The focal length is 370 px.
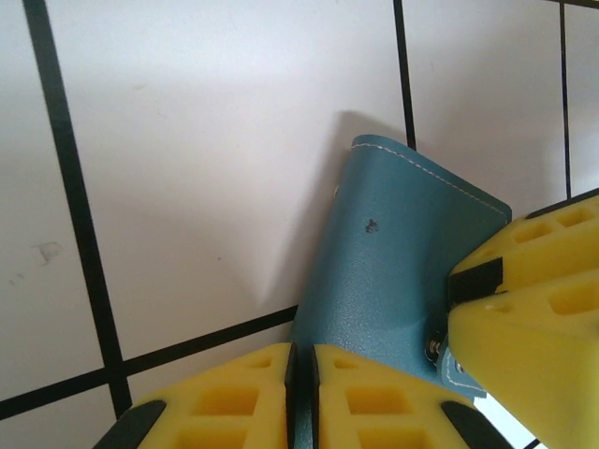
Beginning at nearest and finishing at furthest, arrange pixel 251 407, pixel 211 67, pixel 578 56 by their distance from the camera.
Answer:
pixel 251 407, pixel 211 67, pixel 578 56

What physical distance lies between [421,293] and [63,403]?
9.4 centimetres

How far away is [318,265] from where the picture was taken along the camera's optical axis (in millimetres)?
100

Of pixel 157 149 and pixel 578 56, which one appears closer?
pixel 157 149

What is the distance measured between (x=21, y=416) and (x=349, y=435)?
7.0cm

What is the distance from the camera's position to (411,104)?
125 millimetres

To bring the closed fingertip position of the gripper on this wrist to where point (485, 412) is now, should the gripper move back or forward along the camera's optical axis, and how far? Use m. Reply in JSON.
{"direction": "forward", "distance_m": 0.059}

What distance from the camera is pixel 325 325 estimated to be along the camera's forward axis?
0.310ft

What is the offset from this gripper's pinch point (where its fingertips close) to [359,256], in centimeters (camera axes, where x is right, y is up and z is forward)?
(1.5, 2.6, 0.4)

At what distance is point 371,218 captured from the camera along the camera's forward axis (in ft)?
0.323

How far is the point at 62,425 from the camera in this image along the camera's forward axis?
8.1 cm

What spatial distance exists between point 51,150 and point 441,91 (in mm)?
120

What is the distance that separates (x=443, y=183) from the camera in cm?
11.0

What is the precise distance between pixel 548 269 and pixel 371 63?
8.0 centimetres

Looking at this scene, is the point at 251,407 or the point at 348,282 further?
the point at 348,282

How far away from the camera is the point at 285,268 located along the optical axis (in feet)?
0.345

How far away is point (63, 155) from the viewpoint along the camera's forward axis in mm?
78

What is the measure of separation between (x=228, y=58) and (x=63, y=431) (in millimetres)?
95

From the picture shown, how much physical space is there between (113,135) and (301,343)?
6.7 cm

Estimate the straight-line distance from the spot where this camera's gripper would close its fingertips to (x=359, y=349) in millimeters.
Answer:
16

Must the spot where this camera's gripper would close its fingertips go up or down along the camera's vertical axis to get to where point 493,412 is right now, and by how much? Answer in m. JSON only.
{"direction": "down", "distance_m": 0.045}

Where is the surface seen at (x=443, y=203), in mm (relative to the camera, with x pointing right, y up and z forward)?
(44, 7, 111)

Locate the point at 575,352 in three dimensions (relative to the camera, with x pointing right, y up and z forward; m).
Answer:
(0.052, -0.023, 0.068)

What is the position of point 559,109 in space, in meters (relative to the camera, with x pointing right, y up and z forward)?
(0.120, 0.054, 0.168)

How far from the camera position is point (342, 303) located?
9.6 cm

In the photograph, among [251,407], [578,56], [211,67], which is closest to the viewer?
[251,407]

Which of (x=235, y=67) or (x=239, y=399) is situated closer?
(x=239, y=399)
